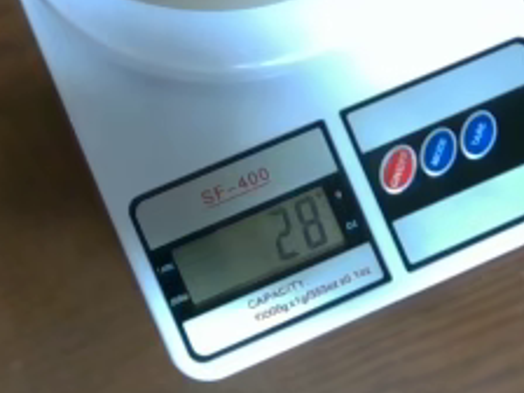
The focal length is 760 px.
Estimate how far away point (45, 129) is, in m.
0.26
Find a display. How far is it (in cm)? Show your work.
Pixel: (291, 232)
Opposite edges: (182, 280), (333, 215)
Apparent span = √((333 − 182)² + (280 − 215)²) = 164 px
True span ≈ 5.2 cm
Depth = focal length × true span / apparent span = 760 × 5.2 / 164 = 24.1 cm
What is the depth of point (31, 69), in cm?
26.6
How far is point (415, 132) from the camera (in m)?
0.24
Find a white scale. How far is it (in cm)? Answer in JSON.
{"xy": [338, 141], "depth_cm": 24.4}
